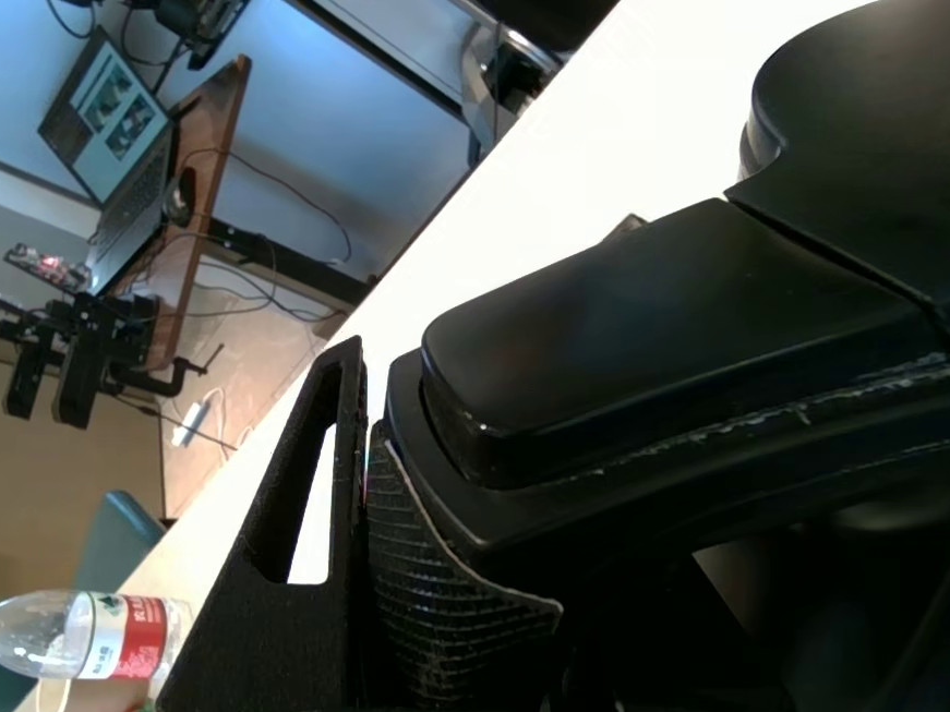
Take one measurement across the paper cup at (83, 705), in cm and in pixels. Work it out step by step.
Real size ≈ 9.4 cm
Edges: (35, 705), (137, 705)
Size in the image = 137 − 35 = 102 px
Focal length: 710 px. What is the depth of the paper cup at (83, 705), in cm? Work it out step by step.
Distance = focal length × real size ÷ size in the image = 710 × 9.4 ÷ 102 = 65.4 cm
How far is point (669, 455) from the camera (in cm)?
6.6
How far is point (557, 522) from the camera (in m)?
0.064
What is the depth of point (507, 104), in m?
1.408
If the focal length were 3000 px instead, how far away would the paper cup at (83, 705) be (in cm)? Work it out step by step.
Distance = focal length × real size ÷ size in the image = 3000 × 9.4 ÷ 102 = 276.5 cm
